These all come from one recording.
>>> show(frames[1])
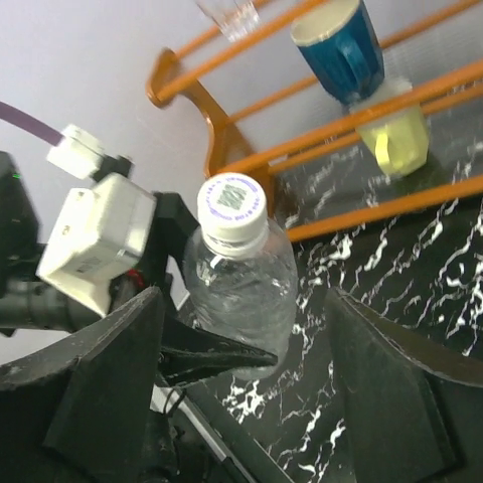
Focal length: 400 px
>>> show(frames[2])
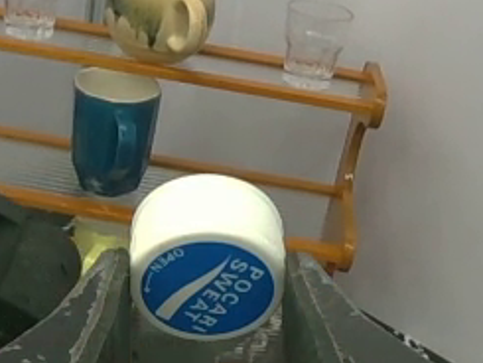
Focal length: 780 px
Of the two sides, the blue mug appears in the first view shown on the right.
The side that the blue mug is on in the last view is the left.
